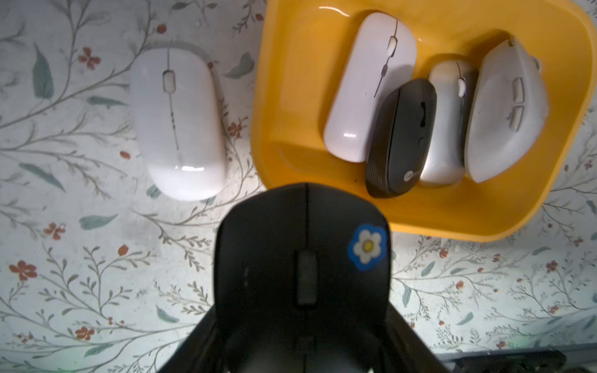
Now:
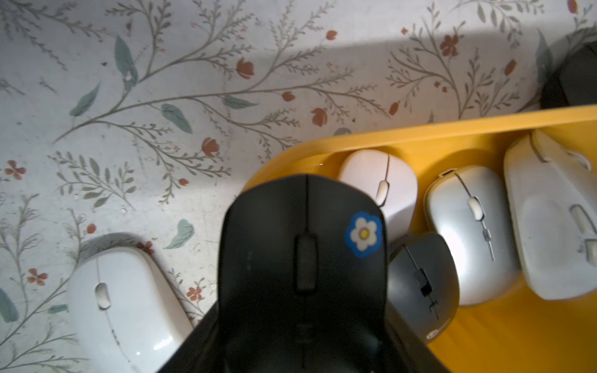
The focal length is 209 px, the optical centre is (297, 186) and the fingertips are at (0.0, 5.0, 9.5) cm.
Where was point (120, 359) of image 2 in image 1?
[171, 145]
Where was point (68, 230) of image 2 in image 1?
[138, 22]
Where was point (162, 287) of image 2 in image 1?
[216, 105]
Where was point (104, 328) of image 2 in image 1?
[165, 109]
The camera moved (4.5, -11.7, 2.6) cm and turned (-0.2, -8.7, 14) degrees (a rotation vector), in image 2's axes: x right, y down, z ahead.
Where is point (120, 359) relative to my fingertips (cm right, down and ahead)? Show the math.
Same point in image 1: (171, 145)
Lens distortion: small
With the camera's turn undone = (171, 145) rotated by (0.2, 8.7, -14) degrees = (205, 173)
Disparity in y = 173 - 359 = -186 px
Pixels from centre = 173 - 186 = -13 px
Depth = (focal length * move down - pixels from centre * move ahead) / disparity = (209 * (-11.7) - (-13) * 2.6) / (-186) = (-2445.3 - (-33.8)) / (-186) = -2411.5 / (-186) = 13.0 cm
Right of the camera ~ -11.1 cm
Down from the camera ~ 10.1 cm
From the fingertips = (right, down, depth) - fingertips = (-11.1, 10.1, 13.0) - (0.0, 5.0, 9.5) = (-11.1, 5.1, 3.5) cm
Would the fingertips close on that exact spot? no
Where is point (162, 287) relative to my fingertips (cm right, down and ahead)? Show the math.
Same point in image 1: (216, 105)
Lens distortion: small
With the camera's turn undone = (216, 105) rotated by (0.2, 8.7, -14) degrees = (234, 126)
Disparity in y = 126 - 287 = -161 px
Pixels from centre = 126 - 186 = -60 px
Depth = (focal length * move down - pixels from centre * move ahead) / disparity = (209 * (-11.7) - (-60) * 2.6) / (-161) = (-2445.3 - (-156)) / (-161) = -2289.3 / (-161) = 14.2 cm
Right of the camera ~ -9.2 cm
Down from the camera ~ 6.5 cm
From the fingertips = (right, down, depth) - fingertips = (-9.2, 6.5, 14.2) - (0.0, 5.0, 9.5) = (-9.2, 1.5, 4.7) cm
Would the fingertips close on that exact spot? no
